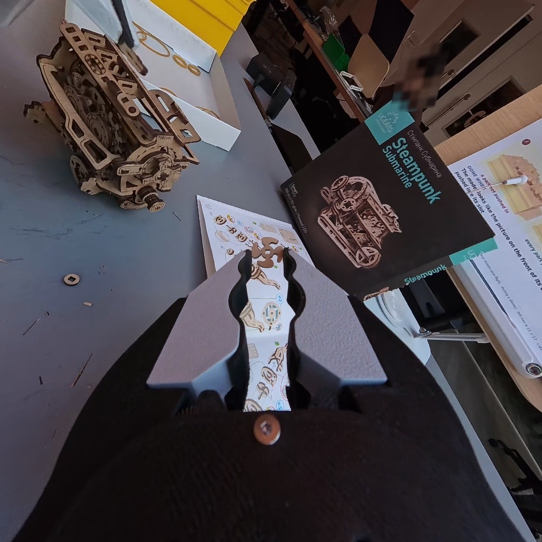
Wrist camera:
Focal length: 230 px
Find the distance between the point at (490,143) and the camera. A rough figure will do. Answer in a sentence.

The point at (490,143) lies at roughly 27 centimeters from the camera.

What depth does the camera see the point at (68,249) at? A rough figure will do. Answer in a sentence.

The point at (68,249) is at a depth of 15 centimeters.

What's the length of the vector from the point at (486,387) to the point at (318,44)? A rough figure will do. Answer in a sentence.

The point at (318,44) lies at a distance from the point at (486,387) of about 416 centimeters.

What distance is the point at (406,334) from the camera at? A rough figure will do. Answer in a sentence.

From where the picture was taken, the point at (406,334) is about 40 centimeters away.

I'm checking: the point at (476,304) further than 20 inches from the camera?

no

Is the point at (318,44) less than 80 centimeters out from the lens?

no

